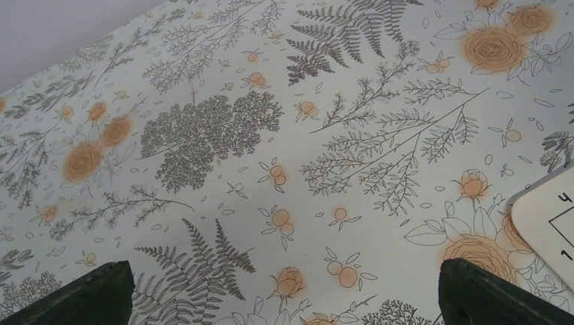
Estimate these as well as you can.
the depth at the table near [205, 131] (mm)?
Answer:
281 mm.
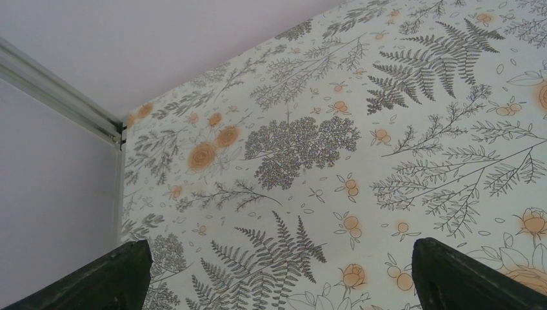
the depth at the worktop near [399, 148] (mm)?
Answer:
266 mm.
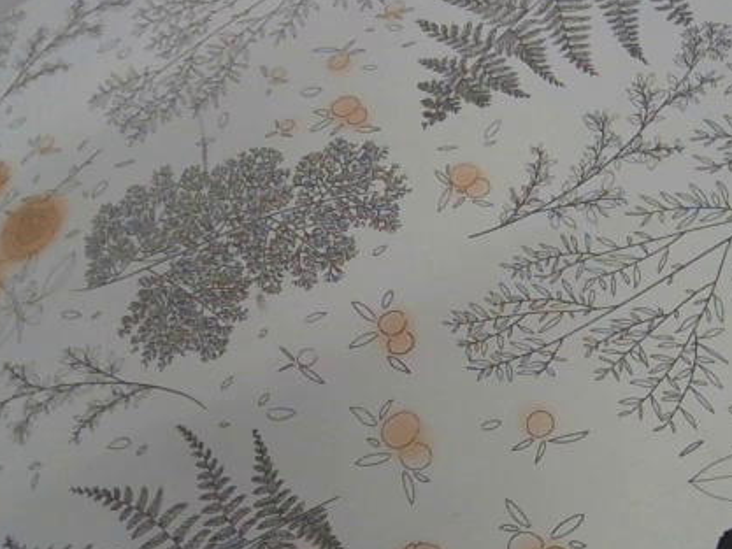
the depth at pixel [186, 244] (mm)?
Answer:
291 mm.
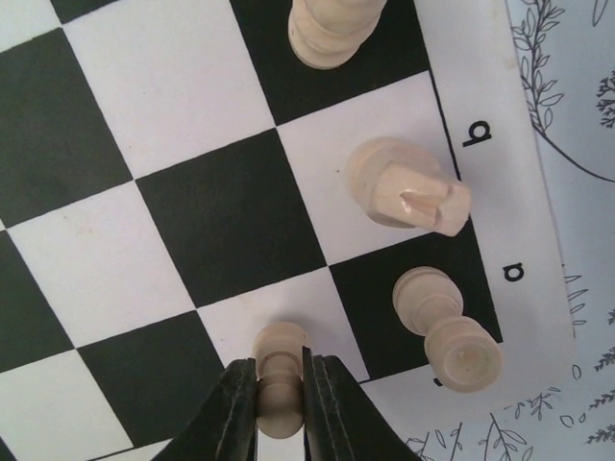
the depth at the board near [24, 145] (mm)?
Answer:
95 mm.
